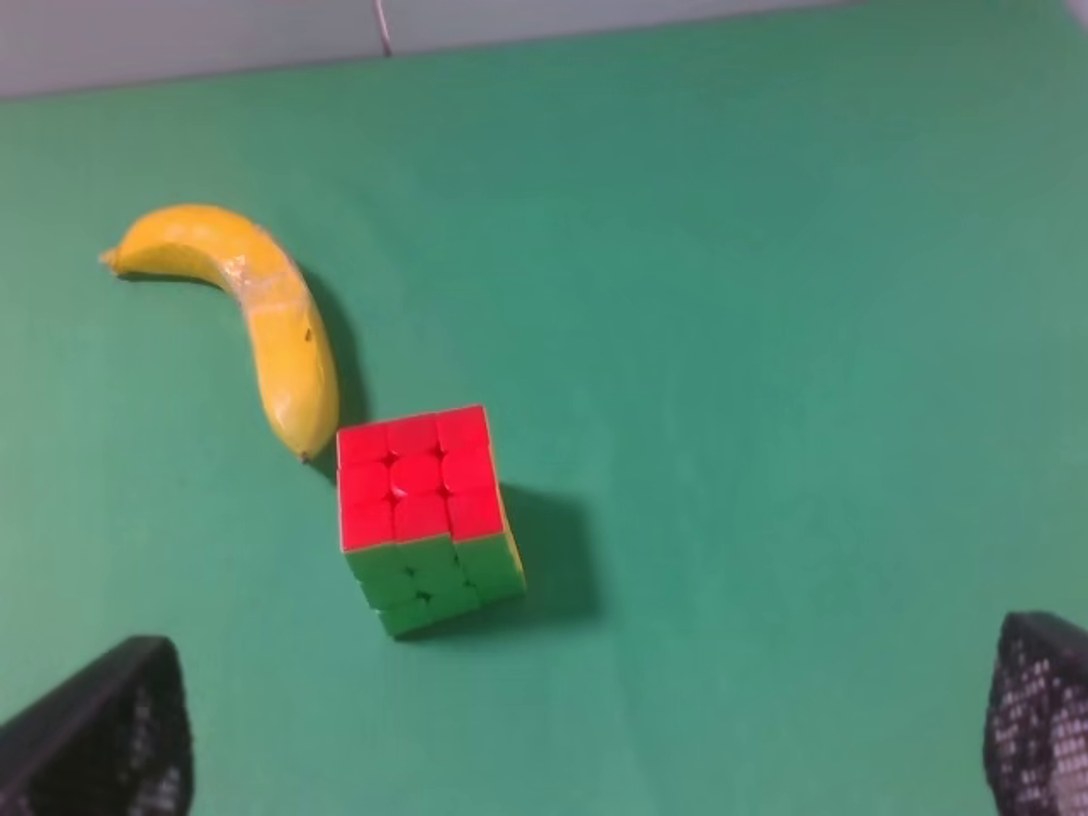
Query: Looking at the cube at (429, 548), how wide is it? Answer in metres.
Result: 0.058 metres
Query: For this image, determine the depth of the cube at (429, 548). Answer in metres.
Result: 0.370 metres
